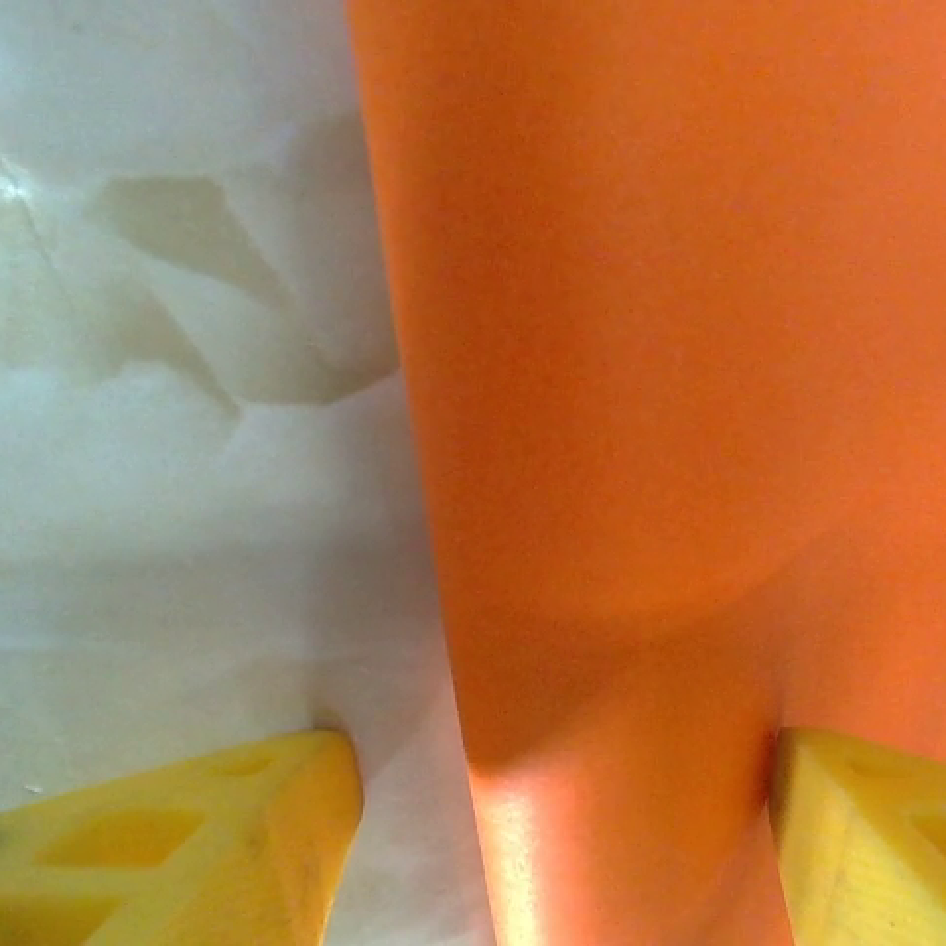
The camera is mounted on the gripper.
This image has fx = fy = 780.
In this camera frame, is the strip seen at [722, 395] above or below where the gripper is pointing, i.e. should it move up or down?

up

What's the range from the camera to the strip seen at [722, 395] (centimeters)? Round it.

8

